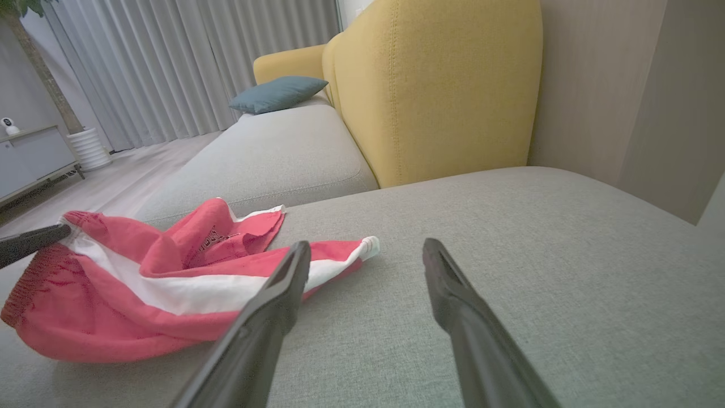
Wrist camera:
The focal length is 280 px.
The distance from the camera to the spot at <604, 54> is 398 mm.
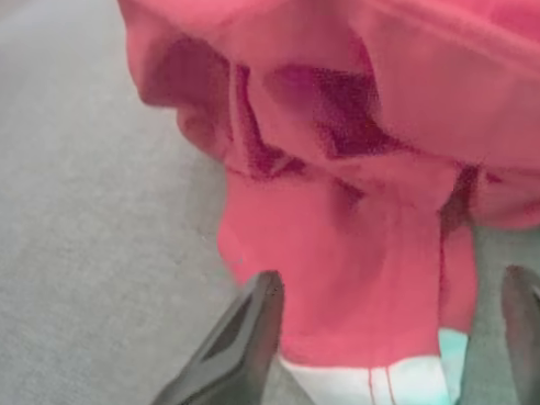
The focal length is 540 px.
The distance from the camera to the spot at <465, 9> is 144 mm.
